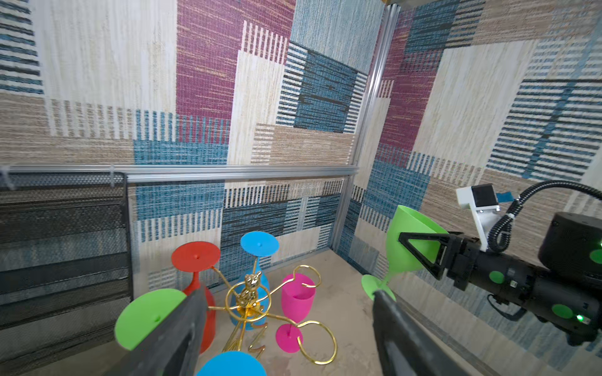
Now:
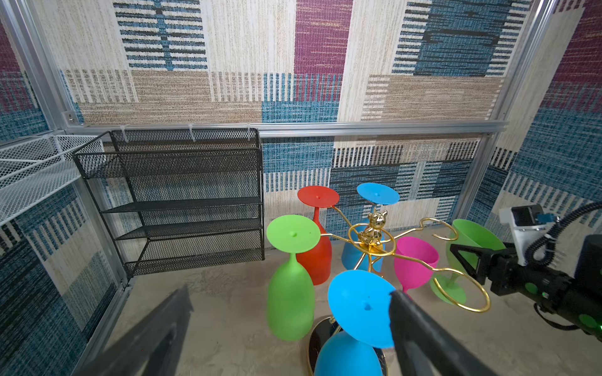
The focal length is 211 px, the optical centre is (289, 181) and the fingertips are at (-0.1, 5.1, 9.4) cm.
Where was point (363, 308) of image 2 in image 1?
out of view
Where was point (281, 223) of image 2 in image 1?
[139, 306]
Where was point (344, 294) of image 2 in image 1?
out of view
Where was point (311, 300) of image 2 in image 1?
out of view
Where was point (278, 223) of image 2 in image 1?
[136, 307]
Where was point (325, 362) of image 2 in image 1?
out of view
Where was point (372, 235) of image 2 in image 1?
[248, 297]
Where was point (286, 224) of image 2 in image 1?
[146, 307]
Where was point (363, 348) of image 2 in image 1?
out of view
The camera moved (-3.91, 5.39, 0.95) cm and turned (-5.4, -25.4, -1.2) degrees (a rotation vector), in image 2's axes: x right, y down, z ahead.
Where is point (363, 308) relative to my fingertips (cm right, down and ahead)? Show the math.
In image 1: out of view, so can't triangulate
Depth ≈ 20.2 cm
Right of the camera ≈ 7.2 cm
Down from the camera ≈ 11.4 cm
Offset = (right, down, depth) − fingertips = (7.2, 11.4, 20.2) − (-0.1, 5.1, 9.4) = (7.3, 6.3, 10.8) cm
Between the fingers? no
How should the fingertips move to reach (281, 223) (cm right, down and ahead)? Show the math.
In image 1: (139, 306)
Lens distortion: small, but non-square pixels can throw off triangulation
Depth ≈ 31.1 cm
Right of the camera ≈ -1.2 cm
Down from the camera ≈ 5.7 cm
Offset = (right, down, depth) − fingertips = (-1.2, 5.7, 31.1) − (-0.1, 5.1, 9.4) = (-1.1, 0.6, 21.7) cm
Between the fingers? no
